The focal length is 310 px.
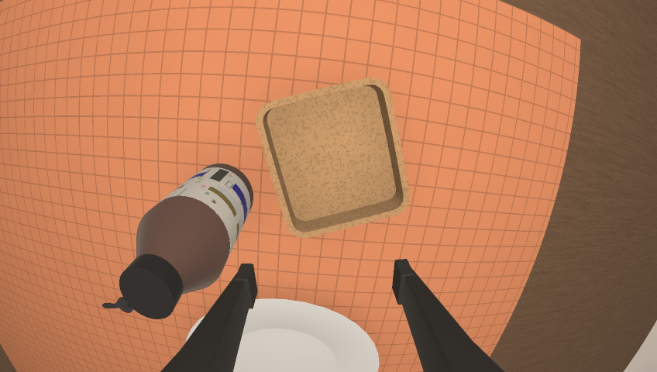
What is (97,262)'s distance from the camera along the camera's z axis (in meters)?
0.273

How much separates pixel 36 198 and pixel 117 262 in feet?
0.444

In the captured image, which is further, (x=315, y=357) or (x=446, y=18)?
(x=315, y=357)

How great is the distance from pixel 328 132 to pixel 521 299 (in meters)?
1.790

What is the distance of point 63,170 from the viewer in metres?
0.241

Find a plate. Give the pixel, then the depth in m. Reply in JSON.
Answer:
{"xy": [301, 340], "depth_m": 0.310}

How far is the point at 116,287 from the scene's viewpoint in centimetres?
28.4

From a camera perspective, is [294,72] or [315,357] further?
[315,357]

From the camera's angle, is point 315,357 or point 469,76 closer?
point 469,76

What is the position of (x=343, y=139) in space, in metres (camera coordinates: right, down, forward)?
(0.012, -0.039, 0.251)

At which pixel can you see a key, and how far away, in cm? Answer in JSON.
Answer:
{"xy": [119, 305], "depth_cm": 28.7}

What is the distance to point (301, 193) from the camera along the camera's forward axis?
262 millimetres

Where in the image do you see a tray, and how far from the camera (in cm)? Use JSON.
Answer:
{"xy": [335, 156], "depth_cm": 25.5}

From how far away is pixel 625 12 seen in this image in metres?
0.994

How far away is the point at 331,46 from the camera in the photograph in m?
0.231

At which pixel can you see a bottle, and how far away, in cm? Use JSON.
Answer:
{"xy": [187, 239], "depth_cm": 14.4}

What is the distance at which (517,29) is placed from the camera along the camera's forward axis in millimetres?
232

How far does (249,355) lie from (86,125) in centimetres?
30.6

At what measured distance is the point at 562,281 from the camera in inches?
57.53

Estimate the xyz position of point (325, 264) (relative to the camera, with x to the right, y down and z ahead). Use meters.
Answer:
(-0.003, 0.075, 0.287)

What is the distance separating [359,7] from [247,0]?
3.64 inches
